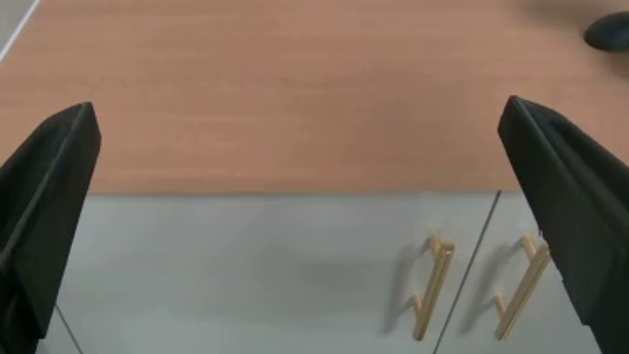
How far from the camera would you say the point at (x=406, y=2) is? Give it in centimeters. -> Approximately 57.9cm
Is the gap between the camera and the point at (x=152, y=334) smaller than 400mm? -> No
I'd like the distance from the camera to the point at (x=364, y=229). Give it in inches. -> Approximately 17.6in
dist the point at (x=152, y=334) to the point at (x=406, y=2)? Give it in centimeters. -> Approximately 43.9cm
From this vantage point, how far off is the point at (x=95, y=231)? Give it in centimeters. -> Approximately 41.7cm
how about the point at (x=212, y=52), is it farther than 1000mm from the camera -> No
